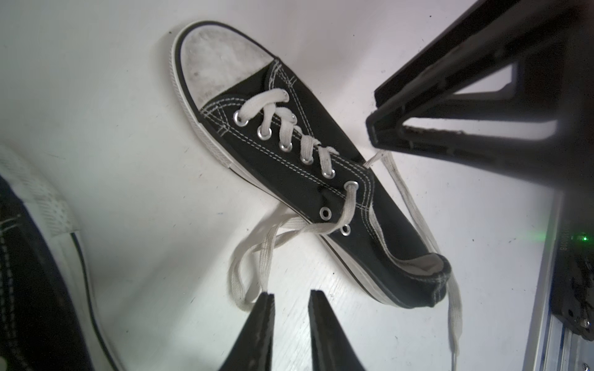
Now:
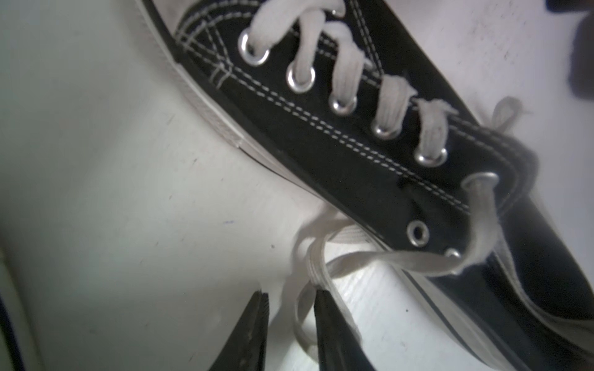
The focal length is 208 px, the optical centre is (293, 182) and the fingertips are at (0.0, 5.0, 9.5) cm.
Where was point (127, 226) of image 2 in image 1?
[156, 214]
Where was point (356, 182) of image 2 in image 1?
[293, 187]
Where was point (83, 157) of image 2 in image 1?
[131, 171]
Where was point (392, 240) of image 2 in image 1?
[313, 218]
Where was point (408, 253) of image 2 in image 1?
[320, 223]
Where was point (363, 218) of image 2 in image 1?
[298, 206]
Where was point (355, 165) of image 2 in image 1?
[294, 178]
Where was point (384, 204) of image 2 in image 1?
[308, 198]
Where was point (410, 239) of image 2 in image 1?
[321, 216]
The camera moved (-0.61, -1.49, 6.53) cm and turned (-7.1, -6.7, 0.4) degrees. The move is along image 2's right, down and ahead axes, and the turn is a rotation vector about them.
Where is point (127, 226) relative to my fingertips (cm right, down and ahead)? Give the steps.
In image 1: (156, 214)
Lens distortion: small
Without the rotation = (156, 214) rotated by (7.1, 6.7, -0.4) degrees = (190, 188)
Parallax in x = 190 − 127 = 63 px
Pixels from centre = 190 − 293 = -103 px
Depth = (focal length × move right − pixels from centre × move ahead) ÷ parallax = (208 × (-0.61) − (-103) × 6.53) ÷ 63 = (-126.88 − (-672.59)) ÷ 63 = 545.71 ÷ 63 = 8.7 cm
Right of the camera = (x − centre x) × depth ÷ focal length = (127 − 293) × 8.7 ÷ 208 = -6.9 cm
Down from the camera = (y − centre y) × depth ÷ focal length = (226 − 182) × 8.7 ÷ 208 = 1.8 cm
From the fingertips = (right, down, depth) − fingertips = (-6.9, 1.8, 8.7) − (0.0, 5.0, 9.5) = (-6.9, -3.2, -0.8) cm
Between the fingers? no
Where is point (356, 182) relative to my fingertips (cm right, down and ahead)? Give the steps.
In image 1: (293, 187)
Lens distortion: small
Without the rotation = (293, 187) rotated by (7.1, 6.7, -0.4) degrees = (317, 161)
Parallax in x = 317 − 356 = -39 px
Pixels from centre = 317 − 293 = 24 px
Depth = (focal length × move right − pixels from centre × move ahead) ÷ parallax = (208 × (-0.61) − 24 × 6.53) ÷ (-39) = (-126.88 − 156.72) ÷ (-39) = -283.6 ÷ (-39) = 7.3 cm
Right of the camera = (x − centre x) × depth ÷ focal length = (356 − 293) × 7.3 ÷ 208 = 2.2 cm
Down from the camera = (y − centre y) × depth ÷ focal length = (182 − 182) × 7.3 ÷ 208 = 0.0 cm
From the fingertips = (right, down, depth) − fingertips = (2.2, 0.0, 7.3) − (0.0, 5.0, 9.5) = (2.2, -5.0, -2.2) cm
Between the fingers? no
